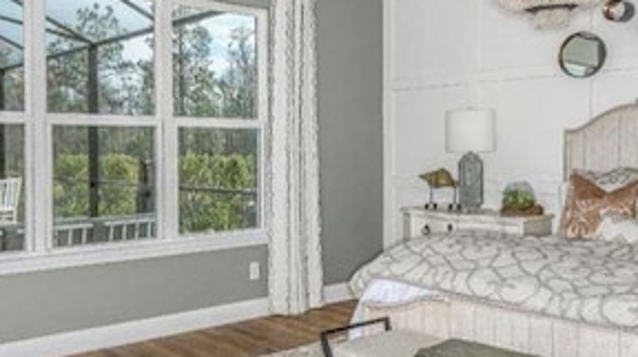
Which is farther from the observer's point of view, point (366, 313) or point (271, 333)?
point (271, 333)

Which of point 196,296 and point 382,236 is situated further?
point 382,236

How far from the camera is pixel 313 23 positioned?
5.66m

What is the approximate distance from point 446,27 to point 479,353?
3647mm

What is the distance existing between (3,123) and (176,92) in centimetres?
131

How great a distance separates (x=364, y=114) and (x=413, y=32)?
82 cm

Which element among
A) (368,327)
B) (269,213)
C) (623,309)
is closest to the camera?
(623,309)

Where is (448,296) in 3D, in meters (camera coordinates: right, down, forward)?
(0.60, 0.55, 3.39)

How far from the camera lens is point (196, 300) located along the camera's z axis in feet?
16.6

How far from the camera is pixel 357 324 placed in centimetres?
355

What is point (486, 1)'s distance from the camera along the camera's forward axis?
567 centimetres

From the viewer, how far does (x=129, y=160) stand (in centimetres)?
478

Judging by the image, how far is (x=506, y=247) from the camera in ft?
11.7

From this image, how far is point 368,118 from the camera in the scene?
6271mm

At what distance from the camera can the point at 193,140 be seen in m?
5.16

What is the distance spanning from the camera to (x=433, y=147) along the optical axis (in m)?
6.09

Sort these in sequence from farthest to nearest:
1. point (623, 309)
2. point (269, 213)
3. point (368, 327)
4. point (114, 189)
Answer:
point (269, 213), point (114, 189), point (368, 327), point (623, 309)

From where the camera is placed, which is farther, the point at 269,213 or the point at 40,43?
the point at 269,213

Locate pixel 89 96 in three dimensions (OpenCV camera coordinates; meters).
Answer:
(-1.53, -0.55, 4.53)

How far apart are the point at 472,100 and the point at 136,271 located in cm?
301

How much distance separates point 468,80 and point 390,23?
96 centimetres

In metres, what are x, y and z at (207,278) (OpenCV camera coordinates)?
(-0.84, 0.74, 5.14)

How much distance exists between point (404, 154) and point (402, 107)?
1.35ft
